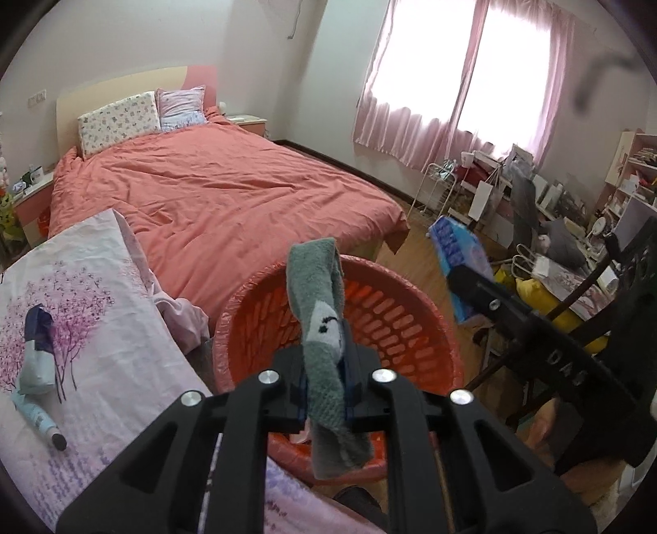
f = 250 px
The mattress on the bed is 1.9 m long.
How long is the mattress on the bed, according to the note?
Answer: The mattress is 1.9 m long.
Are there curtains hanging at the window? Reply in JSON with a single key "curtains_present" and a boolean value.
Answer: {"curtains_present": true}
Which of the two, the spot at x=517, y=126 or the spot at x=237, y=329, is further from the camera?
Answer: Farther: the spot at x=517, y=126
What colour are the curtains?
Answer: pink
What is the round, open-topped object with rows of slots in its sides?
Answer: a plastic basket
